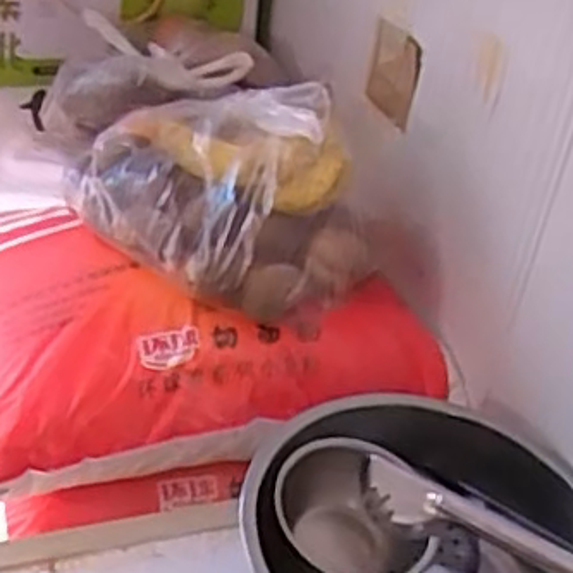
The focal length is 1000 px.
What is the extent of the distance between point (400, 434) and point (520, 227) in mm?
226

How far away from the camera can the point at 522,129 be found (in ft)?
2.820

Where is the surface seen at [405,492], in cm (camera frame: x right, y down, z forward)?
(8.7, 15.4, 76.5)

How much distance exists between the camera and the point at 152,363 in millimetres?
830

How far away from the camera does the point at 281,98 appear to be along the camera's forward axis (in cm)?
89.8

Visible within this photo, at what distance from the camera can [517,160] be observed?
88.0cm

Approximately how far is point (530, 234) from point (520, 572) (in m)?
0.307

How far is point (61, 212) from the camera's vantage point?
0.980m

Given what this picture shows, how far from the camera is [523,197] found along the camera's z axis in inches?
35.39

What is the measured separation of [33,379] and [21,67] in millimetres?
507

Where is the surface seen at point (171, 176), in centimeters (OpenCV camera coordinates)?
(-10.5, -10.1, 90.7)

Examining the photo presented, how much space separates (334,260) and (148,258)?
0.163 m

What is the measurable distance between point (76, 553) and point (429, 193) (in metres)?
0.457

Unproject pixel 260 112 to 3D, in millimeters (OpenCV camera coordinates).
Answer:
(-24, -156, 897)

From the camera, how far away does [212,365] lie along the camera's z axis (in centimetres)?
83.9

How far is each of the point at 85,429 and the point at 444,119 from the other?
41.4 cm

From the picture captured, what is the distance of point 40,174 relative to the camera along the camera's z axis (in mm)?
1057

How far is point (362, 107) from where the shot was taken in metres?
1.032
